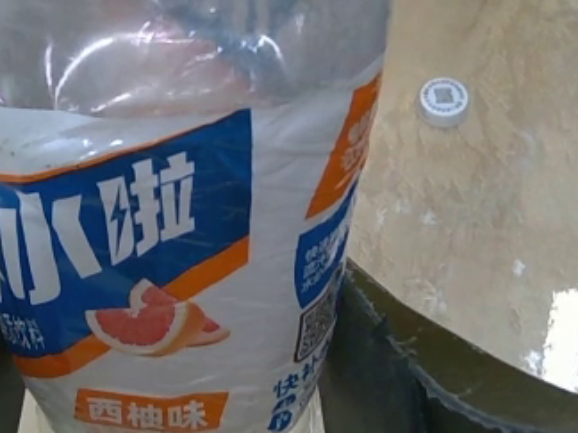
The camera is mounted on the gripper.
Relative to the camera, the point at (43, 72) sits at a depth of 7.2 centimetres.
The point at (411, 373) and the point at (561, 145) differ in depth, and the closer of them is the point at (411, 373).
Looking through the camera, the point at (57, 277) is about 8.7 centimetres away.
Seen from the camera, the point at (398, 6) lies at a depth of 48.4 centimetres.
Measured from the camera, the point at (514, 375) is 8.8 centimetres away.
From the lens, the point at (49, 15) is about 7.2 centimetres away.
